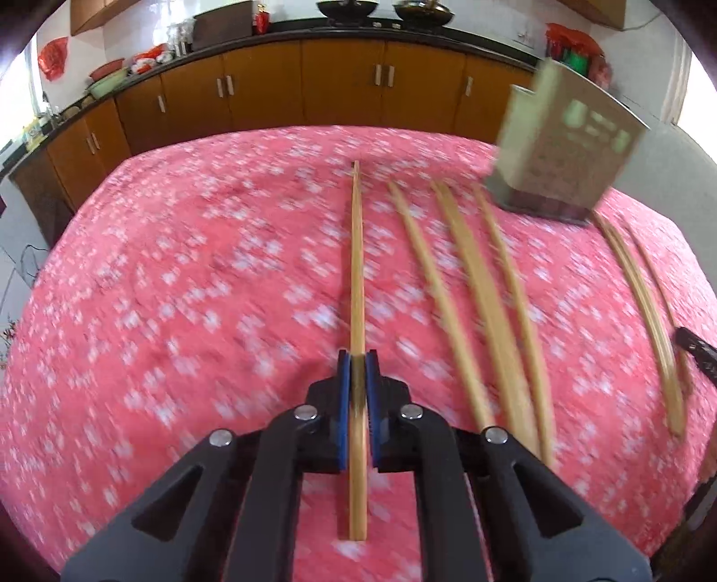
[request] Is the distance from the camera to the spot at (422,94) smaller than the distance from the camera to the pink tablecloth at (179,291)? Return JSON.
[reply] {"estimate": false}
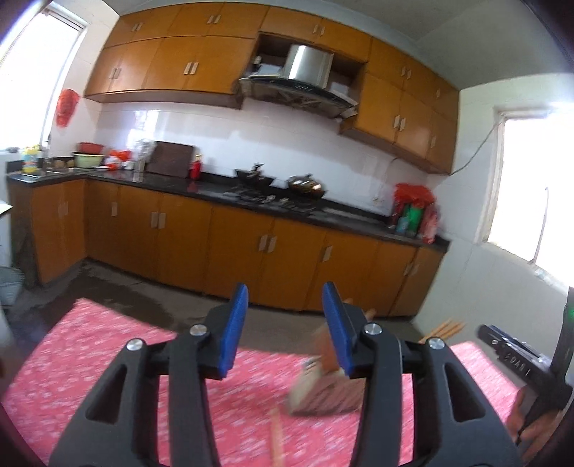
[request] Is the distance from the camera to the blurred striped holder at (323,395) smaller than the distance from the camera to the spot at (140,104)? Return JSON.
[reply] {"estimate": true}
